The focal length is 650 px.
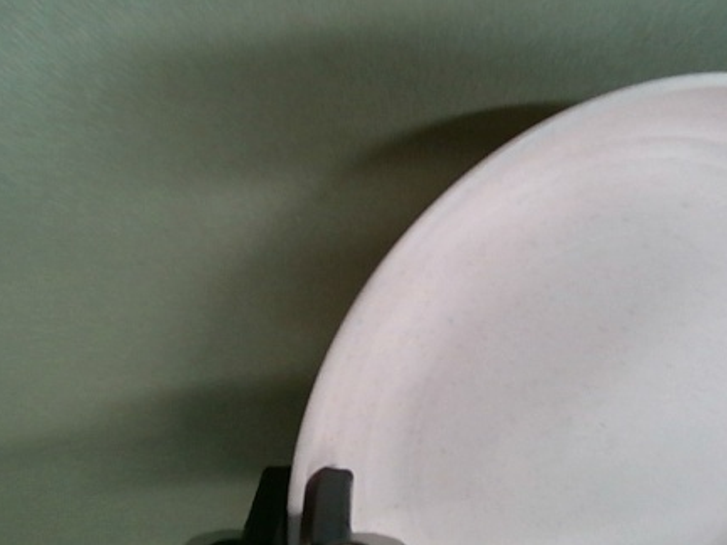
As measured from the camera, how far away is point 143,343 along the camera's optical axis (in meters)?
0.169

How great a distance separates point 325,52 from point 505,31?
0.147 ft

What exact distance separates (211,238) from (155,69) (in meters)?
0.042

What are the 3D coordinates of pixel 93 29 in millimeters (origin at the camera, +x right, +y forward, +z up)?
(-61, 147, 55)

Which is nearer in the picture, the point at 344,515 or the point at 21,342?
the point at 344,515

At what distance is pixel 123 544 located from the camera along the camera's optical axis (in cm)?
18.6

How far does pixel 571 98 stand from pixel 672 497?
123 mm

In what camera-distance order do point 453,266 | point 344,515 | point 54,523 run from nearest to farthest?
1. point 344,515
2. point 453,266
3. point 54,523

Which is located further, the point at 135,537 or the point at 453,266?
the point at 135,537

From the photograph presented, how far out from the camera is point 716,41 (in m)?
0.171

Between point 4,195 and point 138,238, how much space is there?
0.107 ft

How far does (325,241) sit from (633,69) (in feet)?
0.297

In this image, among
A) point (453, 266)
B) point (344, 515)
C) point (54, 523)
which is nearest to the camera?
point (344, 515)

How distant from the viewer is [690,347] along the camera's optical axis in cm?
18.2

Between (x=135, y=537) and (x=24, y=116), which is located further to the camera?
(x=135, y=537)

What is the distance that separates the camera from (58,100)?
0.491 ft

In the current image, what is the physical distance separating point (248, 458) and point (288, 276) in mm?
55

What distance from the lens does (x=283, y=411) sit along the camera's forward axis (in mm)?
181

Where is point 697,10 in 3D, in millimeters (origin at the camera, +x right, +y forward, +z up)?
(84, 168, 66)

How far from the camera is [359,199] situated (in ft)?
0.550

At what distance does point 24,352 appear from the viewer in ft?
0.541

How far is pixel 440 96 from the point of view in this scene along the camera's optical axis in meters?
0.164

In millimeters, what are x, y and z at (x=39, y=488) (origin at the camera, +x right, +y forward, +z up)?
(-90, 176, -60)
